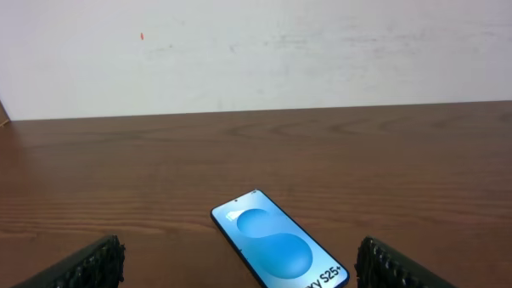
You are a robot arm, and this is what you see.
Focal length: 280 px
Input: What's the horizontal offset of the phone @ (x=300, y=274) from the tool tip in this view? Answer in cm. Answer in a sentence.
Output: For the fingers to line up with the phone @ (x=300, y=274), the hand should shift 5.6 cm to the right.
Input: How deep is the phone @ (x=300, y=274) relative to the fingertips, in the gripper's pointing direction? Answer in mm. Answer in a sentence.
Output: Along the tool axis, the phone @ (x=300, y=274) sits beyond the tool tip by 114 mm.
